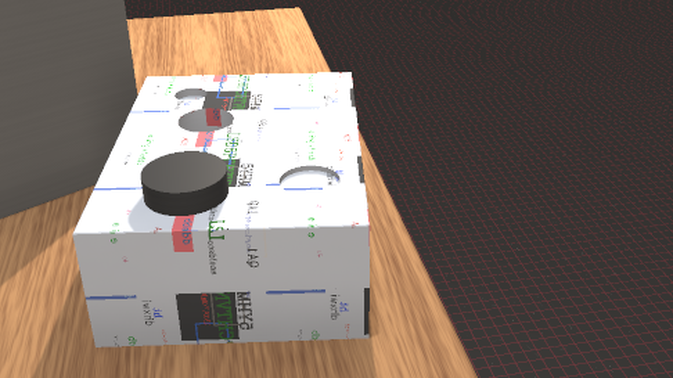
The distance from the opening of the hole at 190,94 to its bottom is 6 millimetres.
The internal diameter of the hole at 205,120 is 34 millimetres.
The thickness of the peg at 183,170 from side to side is 44 millimetres.
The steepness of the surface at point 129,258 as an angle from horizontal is 90°.
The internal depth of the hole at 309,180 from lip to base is 3 millimetres.
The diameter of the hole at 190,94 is 21 millimetres.
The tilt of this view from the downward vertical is 59°.
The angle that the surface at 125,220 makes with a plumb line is 90°.
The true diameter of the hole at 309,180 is 33 millimetres.
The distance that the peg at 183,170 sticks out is 13 millimetres.
